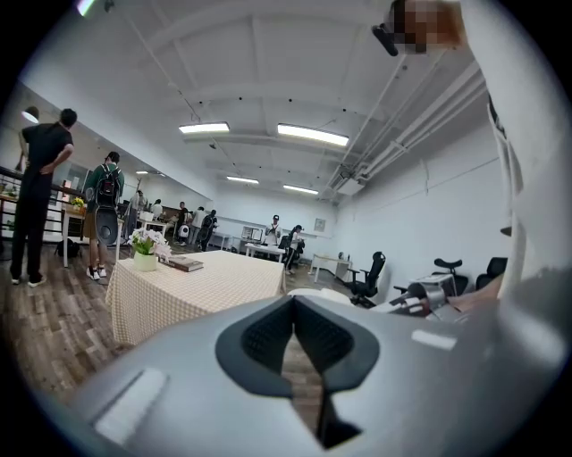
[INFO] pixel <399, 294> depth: 5.5 ft
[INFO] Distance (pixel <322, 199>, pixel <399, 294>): 15.1 ft
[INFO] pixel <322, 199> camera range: 18.5 ft
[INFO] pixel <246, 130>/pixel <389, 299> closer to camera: Pixel <389, 299>
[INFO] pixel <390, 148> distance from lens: 5.6 ft
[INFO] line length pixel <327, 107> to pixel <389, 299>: 12.2 ft
